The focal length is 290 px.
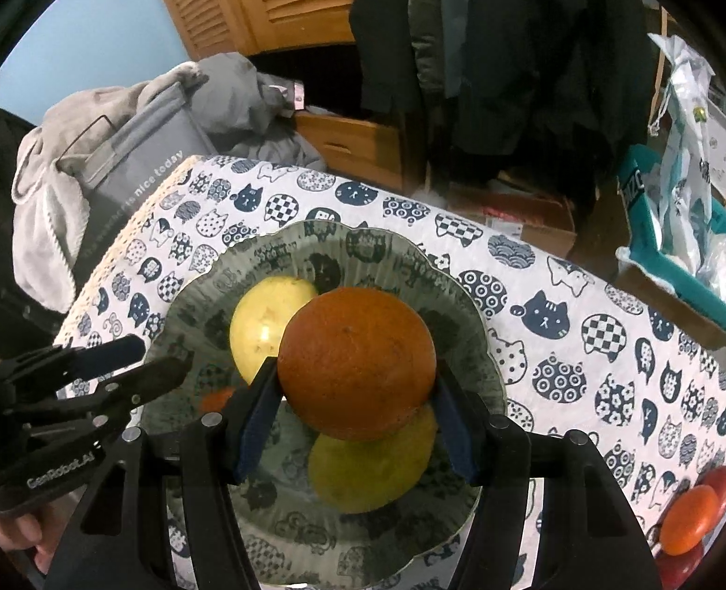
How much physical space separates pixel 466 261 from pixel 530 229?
370 mm

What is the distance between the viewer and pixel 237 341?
0.165m

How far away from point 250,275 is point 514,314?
8.80 inches

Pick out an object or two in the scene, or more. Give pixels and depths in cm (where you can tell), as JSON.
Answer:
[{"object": "teal box", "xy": [672, 251]}, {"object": "green patterned plate", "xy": [367, 237], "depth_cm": 23.2}]

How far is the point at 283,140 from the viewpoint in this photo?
666mm

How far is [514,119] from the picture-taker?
298 mm

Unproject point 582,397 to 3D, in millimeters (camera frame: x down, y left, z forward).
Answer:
(69, -148, 144)

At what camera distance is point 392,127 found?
557mm

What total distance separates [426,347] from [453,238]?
5.72 inches

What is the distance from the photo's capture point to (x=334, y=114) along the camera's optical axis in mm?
665

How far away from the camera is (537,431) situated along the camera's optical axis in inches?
5.82

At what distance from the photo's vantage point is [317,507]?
15.9cm

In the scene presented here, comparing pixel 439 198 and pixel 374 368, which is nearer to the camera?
pixel 374 368

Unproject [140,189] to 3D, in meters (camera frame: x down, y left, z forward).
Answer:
(-0.161, 0.337, 0.321)

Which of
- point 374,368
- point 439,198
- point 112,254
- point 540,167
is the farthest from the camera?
point 439,198

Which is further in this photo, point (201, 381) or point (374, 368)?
point (201, 381)

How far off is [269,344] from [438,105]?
0.432 meters

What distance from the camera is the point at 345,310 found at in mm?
99
